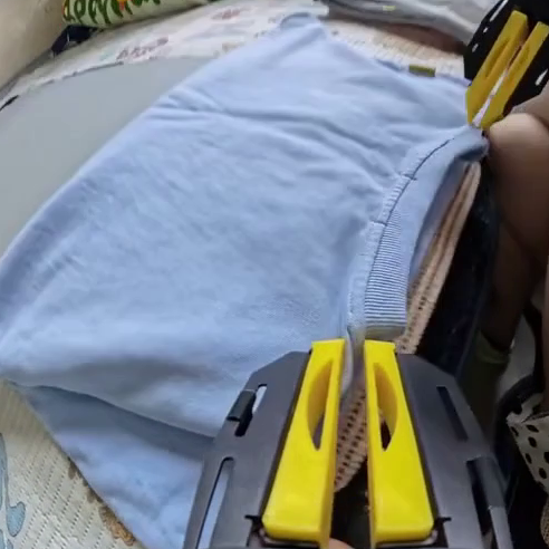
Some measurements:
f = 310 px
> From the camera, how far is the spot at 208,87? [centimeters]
About 36.2 centimeters
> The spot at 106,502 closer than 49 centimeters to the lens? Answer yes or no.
Yes
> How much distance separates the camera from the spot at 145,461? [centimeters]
About 21.2 centimeters
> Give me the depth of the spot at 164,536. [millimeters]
About 181 millimeters
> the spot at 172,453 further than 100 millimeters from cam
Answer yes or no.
Yes
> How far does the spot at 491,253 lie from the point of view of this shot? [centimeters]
About 29.7 centimeters
